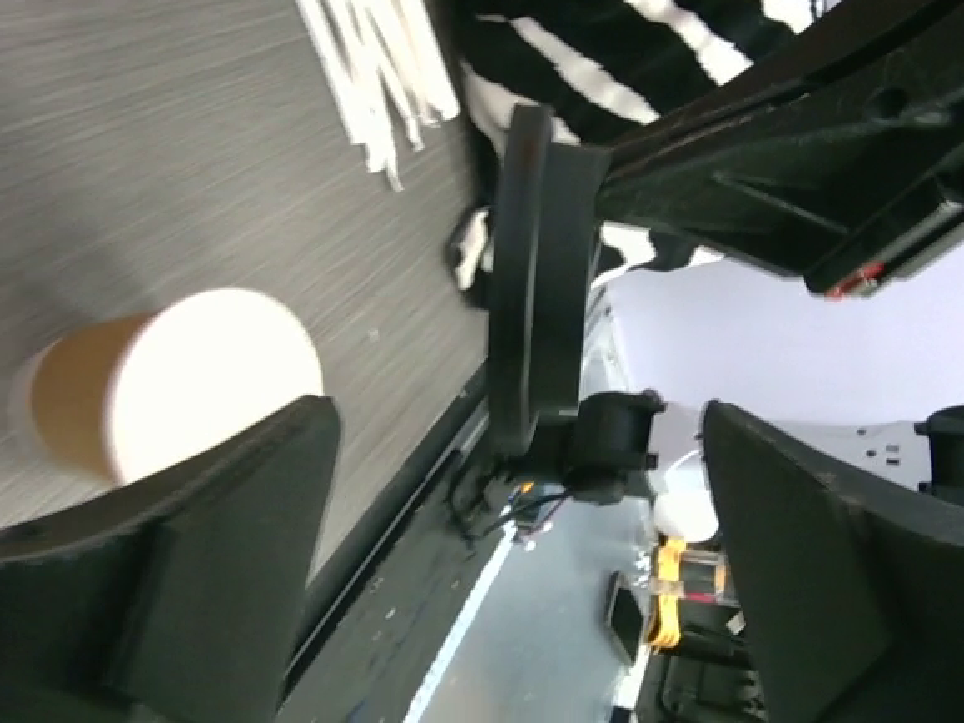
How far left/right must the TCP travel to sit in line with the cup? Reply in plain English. Just about 12.6 cm left.
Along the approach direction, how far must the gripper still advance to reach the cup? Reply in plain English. Roughly 3.8 cm.
